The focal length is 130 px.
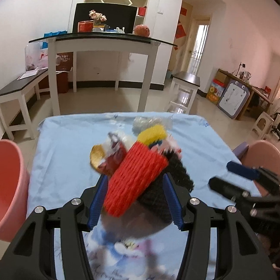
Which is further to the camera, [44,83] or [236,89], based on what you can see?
[236,89]

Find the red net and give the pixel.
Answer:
(135, 181)

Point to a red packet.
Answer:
[113,159]

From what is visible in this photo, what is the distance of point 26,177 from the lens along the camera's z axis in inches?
6.27

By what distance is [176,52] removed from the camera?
281.7 cm

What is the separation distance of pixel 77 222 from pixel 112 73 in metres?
2.013

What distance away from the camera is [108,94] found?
167.2 cm

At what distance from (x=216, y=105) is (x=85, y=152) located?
9.050 ft

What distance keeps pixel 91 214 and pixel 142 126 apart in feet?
0.869

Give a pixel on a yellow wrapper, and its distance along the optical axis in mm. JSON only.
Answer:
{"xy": [98, 156], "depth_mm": 245}

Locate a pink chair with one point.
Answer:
[264,157]

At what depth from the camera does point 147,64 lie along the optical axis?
74.0 cm

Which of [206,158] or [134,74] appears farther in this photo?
[134,74]

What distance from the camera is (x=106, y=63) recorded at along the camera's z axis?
5.315ft

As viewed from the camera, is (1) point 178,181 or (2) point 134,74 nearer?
(1) point 178,181

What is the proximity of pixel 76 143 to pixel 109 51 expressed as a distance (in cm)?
177.6

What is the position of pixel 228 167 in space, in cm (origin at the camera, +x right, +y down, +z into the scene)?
(14.5, 4.4, 17.8)

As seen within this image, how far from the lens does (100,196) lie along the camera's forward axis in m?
0.093

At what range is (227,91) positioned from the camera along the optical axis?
202.2 centimetres

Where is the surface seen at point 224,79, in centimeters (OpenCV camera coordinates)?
(167.5, -119.1, 202.5)

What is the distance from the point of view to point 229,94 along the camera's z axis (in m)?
2.007
